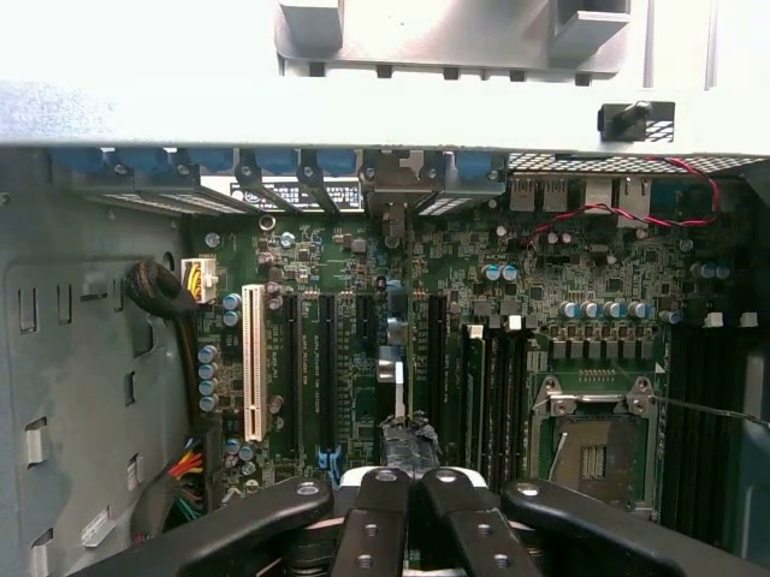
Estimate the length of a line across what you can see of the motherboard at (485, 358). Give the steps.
Physical size ≈ 27.2 cm
Edge pixels: (198, 360), (668, 357)
Apparent size = √((668 - 198)² + (360 - 357)²) = 470 px
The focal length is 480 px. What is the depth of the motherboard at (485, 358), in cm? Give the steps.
Distance = focal length × physical size / apparent size = 480 × 27.2 / 470 = 27.8 cm
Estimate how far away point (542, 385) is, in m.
0.28
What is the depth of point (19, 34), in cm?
26.7
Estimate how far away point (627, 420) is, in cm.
27.8
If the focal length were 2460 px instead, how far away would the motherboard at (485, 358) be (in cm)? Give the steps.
Distance = focal length × physical size / apparent size = 2460 × 27.2 / 470 = 142.4 cm
